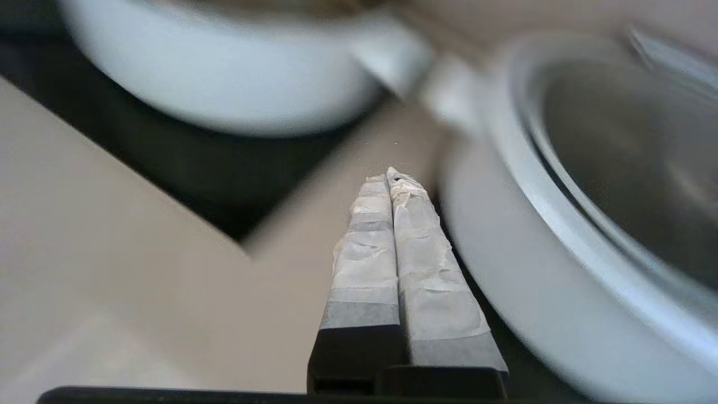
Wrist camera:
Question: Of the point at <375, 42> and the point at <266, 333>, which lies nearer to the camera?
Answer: The closer one is the point at <266, 333>.

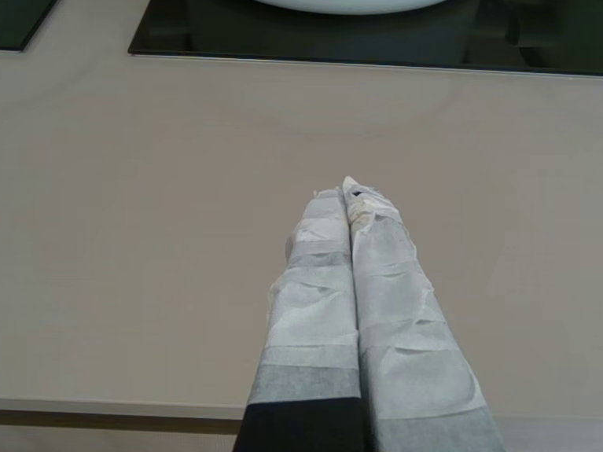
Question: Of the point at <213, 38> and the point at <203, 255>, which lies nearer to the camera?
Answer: The closer one is the point at <203, 255>.

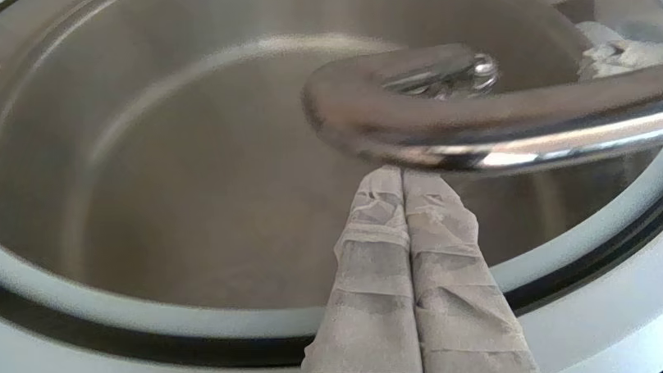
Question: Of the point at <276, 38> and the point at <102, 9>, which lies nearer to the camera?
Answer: The closer one is the point at <102, 9>.

